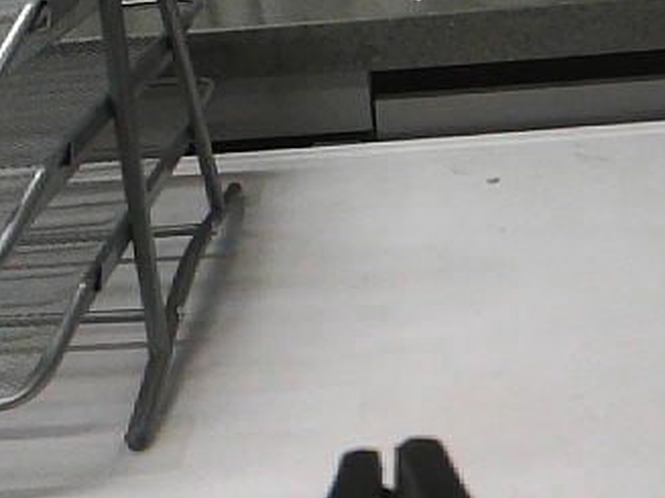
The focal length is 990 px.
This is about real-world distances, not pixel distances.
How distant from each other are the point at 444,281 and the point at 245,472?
0.562 feet

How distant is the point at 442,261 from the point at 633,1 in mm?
242

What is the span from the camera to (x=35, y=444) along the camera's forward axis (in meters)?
0.45

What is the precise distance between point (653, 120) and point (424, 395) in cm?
35.7

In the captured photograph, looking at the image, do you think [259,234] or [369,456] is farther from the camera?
[259,234]

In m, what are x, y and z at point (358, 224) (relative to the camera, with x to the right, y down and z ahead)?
(0.016, -0.015, 0.613)

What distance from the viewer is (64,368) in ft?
1.65

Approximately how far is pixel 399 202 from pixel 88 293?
0.853 ft

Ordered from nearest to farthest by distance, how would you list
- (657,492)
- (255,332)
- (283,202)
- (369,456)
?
1. (369,456)
2. (657,492)
3. (255,332)
4. (283,202)

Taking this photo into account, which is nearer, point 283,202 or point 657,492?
point 657,492

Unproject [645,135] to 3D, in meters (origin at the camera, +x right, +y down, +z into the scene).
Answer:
(0.221, -0.080, 0.691)

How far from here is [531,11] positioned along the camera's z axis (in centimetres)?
66.3

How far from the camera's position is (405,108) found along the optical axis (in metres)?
0.70

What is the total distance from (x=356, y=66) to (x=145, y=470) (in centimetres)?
36.0

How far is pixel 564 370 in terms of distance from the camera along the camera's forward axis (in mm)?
444

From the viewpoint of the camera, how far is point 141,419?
1.451ft

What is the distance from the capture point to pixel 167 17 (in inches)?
20.93

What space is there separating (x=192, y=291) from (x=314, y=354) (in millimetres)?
105

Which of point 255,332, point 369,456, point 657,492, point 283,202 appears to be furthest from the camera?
point 283,202

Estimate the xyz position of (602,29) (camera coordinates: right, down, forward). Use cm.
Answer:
(18.2, -14.8, 66.3)

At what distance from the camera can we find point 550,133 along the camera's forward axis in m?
0.72

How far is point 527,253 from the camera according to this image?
1.813 ft

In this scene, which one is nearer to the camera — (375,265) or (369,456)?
(369,456)
